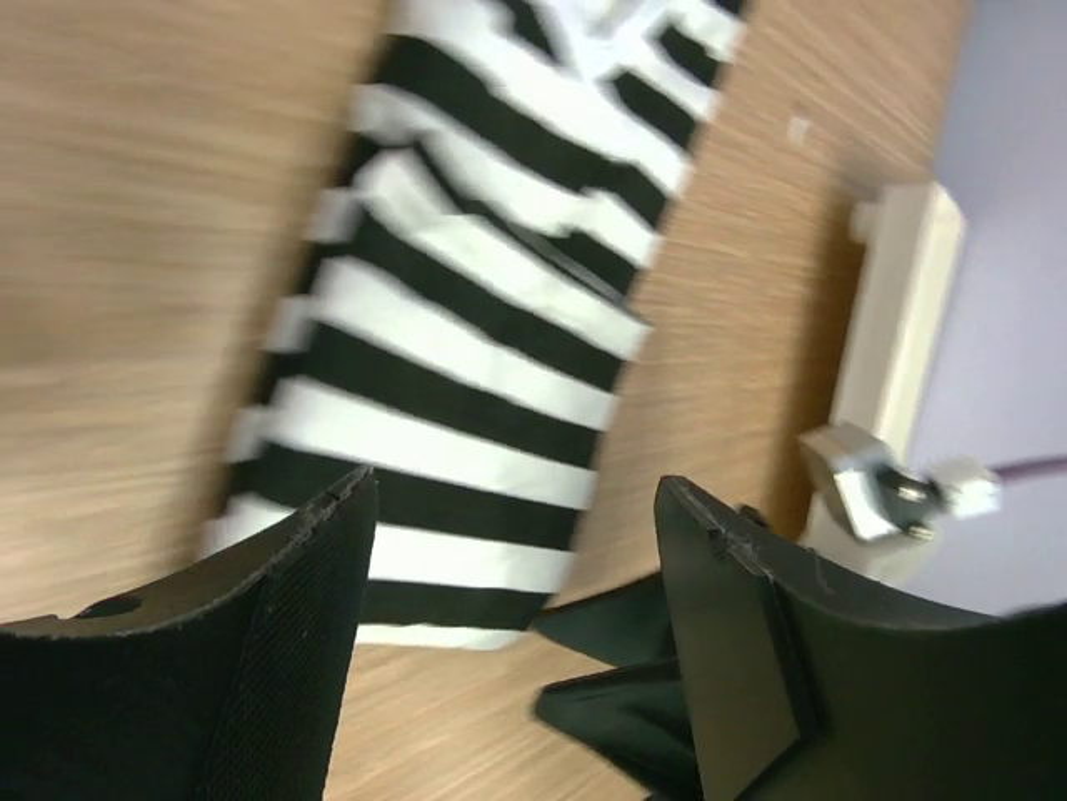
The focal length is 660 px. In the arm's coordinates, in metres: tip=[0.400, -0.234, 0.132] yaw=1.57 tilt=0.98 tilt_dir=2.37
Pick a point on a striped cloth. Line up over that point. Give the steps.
Striped cloth: at (454, 337)
Going straight down, the gripper lands at: (319, 413)
Error right in the image ≈ 0.054 m
Error up in the image ≈ 0.019 m
Image right, in the arm's axes = (cos(yaw), sin(yaw)) = (cos(1.57), sin(1.57)) = (0.001, 1.000)
Image up, in the arm's axes = (-sin(yaw), cos(yaw)) = (-1.000, 0.001)
Move = error right · image right + error up · image up = 0.054 · (0.001, 1.000) + 0.019 · (-1.000, 0.001) = (-0.019, 0.054) m
New position = tip + move = (0.400, -0.234) + (-0.019, 0.054) = (0.381, -0.180) m
Length of the move = √((-0.019)² + 0.054²) = 0.057 m
Already lined up (within 0.02 m)? 0.057 ≥ 0.02, so no
